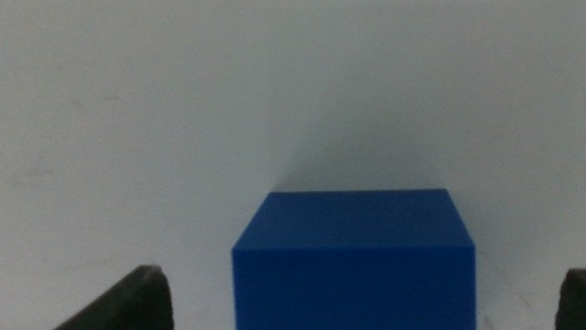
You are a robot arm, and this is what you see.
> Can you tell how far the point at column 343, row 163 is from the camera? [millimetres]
The scene depth at the point at column 343, row 163 is 175 millimetres.
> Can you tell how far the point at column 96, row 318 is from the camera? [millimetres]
The scene depth at the point at column 96, row 318 is 97 millimetres.
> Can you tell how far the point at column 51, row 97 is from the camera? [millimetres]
The scene depth at the point at column 51, row 97 is 183 millimetres.
